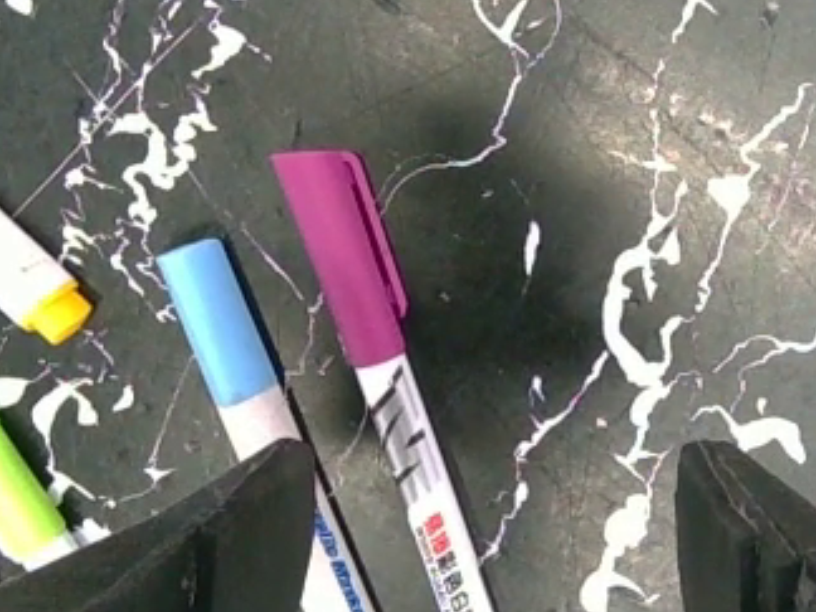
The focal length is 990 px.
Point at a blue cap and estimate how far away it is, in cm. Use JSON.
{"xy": [212, 311], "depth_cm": 18.2}
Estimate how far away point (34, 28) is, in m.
0.177
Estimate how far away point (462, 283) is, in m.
0.192
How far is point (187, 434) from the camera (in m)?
0.196
